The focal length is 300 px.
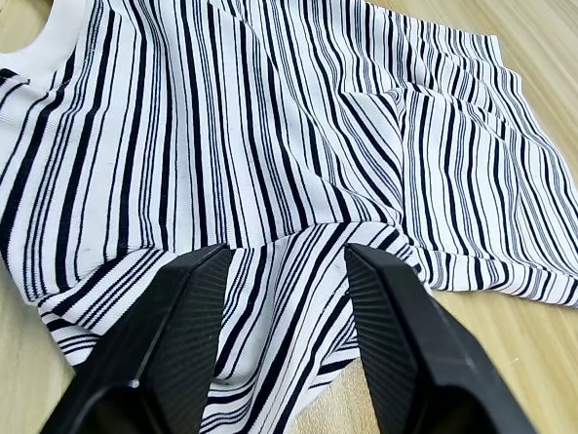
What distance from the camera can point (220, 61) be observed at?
21.6 centimetres

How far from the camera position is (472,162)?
241 mm

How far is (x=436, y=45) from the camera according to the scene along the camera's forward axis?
0.331m

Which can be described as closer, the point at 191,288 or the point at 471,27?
the point at 191,288

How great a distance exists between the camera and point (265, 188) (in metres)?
0.171

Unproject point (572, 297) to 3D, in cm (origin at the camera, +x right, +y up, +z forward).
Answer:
(19.3, -5.5, 19.4)

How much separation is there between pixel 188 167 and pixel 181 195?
0.76 inches

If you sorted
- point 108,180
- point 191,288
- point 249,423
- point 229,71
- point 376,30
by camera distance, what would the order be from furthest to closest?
point 376,30 → point 229,71 → point 108,180 → point 249,423 → point 191,288

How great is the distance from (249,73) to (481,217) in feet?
0.647

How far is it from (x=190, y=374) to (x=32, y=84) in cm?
18.0

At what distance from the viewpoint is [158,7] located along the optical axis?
0.224 metres

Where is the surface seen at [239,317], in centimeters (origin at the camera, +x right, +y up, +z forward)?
(-2.2, -4.5, 13.2)

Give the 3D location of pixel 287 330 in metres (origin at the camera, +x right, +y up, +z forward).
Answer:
(-0.001, -0.049, 0.127)

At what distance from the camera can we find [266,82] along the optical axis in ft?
0.710

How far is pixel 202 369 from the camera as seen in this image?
0.242 ft

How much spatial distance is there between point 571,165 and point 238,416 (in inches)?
14.29

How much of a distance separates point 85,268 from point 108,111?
93 mm

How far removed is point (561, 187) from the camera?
0.844 ft

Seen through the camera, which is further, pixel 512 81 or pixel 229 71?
pixel 512 81

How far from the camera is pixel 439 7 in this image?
1.297ft

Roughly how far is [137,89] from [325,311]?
0.170 metres

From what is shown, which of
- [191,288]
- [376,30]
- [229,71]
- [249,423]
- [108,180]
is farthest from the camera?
[376,30]

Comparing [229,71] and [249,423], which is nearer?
[249,423]
